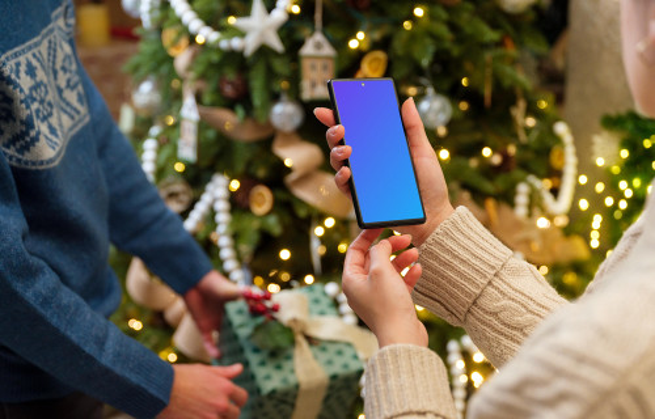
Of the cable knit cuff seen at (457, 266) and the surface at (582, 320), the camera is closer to the surface at (582, 320).
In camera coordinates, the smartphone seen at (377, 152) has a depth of 1036 millimetres.
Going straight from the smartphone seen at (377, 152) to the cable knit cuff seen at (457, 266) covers 141 millimetres.
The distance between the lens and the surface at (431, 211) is 1066 millimetres.
